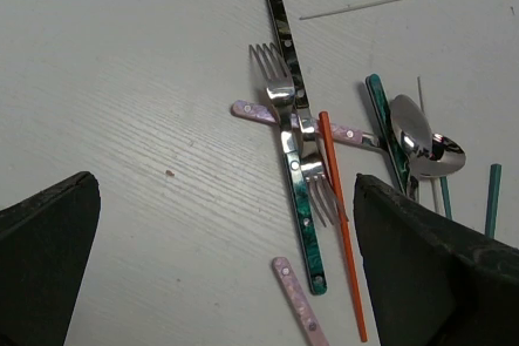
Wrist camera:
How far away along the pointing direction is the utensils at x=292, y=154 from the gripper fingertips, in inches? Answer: The utensils at x=292, y=154 is 5.5 in ahead.
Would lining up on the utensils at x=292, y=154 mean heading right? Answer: yes
